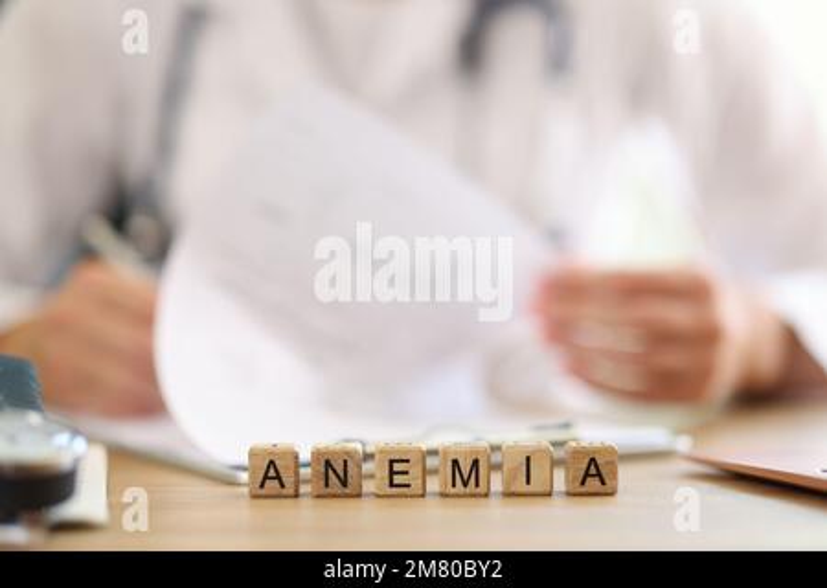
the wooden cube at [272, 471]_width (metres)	0.010
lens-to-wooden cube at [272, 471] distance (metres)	0.376
